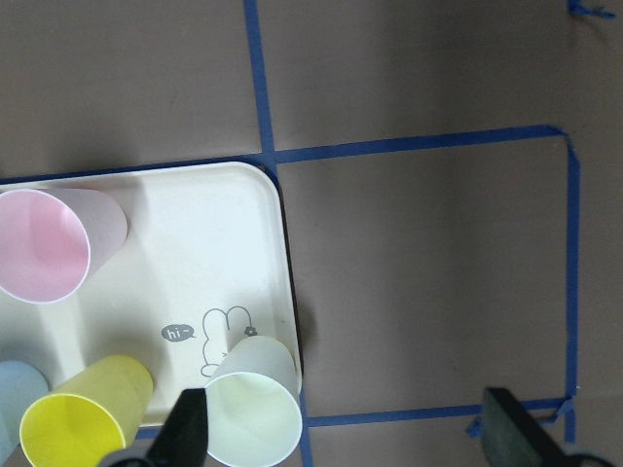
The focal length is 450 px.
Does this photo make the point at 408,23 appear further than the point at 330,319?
No

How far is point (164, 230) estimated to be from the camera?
1.222ft

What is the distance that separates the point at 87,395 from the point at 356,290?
0.216 meters

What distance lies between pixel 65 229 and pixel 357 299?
9.50 inches

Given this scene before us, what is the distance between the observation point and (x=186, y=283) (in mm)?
382

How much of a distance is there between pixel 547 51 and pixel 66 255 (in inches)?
15.69

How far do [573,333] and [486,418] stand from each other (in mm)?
298

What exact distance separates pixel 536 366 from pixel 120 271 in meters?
0.368

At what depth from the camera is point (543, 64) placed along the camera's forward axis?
34.2cm

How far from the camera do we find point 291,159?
360 millimetres

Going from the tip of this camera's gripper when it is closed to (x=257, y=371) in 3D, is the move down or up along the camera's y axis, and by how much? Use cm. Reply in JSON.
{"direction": "down", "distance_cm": 3.8}

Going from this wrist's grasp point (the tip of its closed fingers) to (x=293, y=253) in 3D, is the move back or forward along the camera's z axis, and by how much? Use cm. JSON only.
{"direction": "forward", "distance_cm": 21.7}

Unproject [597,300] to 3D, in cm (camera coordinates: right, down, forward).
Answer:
(23.9, 5.5, 38.0)

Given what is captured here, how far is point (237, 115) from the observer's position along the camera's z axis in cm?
35.3

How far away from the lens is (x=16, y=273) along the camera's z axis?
307 millimetres

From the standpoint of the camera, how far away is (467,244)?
0.372 m

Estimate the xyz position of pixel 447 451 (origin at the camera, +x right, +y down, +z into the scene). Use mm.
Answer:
(122, 199, 413)

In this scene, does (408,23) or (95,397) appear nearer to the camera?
(95,397)

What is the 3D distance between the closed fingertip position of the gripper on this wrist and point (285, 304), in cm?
22.6

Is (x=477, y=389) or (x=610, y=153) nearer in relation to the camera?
(x=610, y=153)

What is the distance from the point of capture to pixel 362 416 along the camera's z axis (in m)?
0.408

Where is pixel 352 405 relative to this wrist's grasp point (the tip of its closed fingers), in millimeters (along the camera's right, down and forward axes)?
(22, 95, 245)

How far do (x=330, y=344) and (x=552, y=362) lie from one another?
19.4 cm

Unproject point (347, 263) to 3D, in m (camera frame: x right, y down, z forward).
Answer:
(0.028, 0.023, 0.377)

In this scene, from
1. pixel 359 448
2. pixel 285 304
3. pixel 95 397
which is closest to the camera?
pixel 95 397

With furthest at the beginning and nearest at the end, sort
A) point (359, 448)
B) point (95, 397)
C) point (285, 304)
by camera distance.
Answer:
point (359, 448) > point (285, 304) > point (95, 397)

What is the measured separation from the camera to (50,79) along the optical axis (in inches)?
13.76
